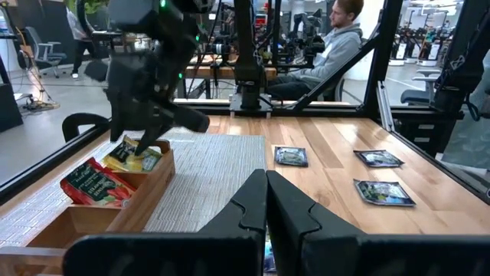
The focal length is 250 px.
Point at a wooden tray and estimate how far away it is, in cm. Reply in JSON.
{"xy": [36, 259], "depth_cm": 21.1}
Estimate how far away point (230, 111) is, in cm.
74.6
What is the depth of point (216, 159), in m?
0.494
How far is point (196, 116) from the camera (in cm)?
34.4
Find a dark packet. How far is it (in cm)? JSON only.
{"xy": [289, 156], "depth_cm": 51.3}
